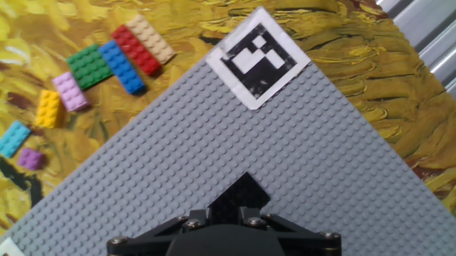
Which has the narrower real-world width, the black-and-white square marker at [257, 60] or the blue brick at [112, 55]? the blue brick
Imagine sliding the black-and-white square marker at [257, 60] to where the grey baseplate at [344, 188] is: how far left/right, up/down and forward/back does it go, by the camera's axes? right: 0.075 metres, down: 0.114 metres and back: 0.006 metres
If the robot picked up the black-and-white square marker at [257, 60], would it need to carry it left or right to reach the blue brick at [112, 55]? left
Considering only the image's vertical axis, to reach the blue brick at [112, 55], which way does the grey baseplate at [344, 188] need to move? up
